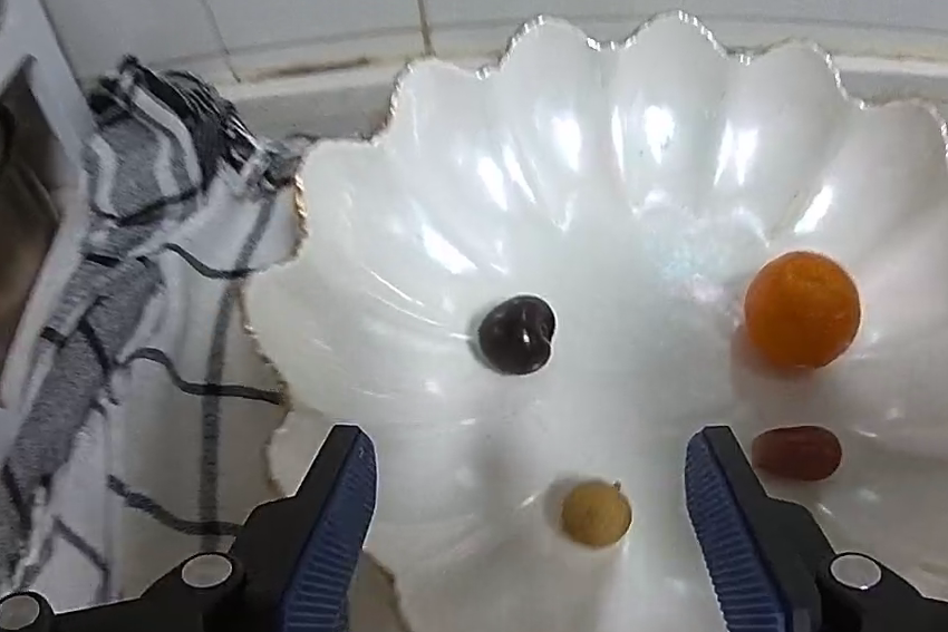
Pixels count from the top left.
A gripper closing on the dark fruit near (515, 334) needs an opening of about 3 cm.
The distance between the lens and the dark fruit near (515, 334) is 24 cm.
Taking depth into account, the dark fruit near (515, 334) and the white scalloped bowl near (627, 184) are 10 cm apart.
